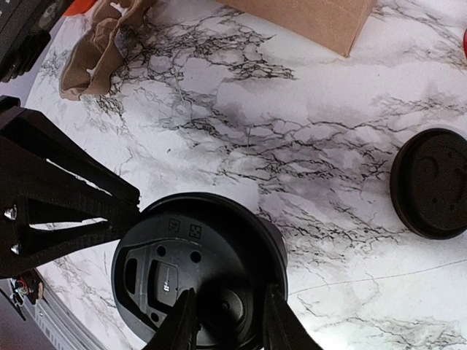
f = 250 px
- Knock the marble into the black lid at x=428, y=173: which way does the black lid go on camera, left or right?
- right
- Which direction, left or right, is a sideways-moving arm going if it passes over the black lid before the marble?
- left
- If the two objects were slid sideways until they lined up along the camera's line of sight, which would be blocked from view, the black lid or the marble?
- the marble
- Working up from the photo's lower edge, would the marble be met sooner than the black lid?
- no
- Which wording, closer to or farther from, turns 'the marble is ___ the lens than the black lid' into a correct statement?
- farther from
